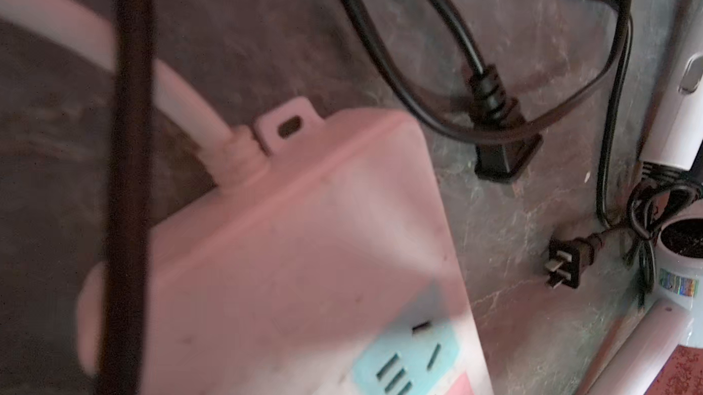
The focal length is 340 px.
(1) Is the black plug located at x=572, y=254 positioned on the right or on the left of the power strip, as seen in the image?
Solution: Right.
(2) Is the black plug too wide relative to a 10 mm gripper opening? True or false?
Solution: True.
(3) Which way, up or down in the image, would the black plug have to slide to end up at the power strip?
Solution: Down.
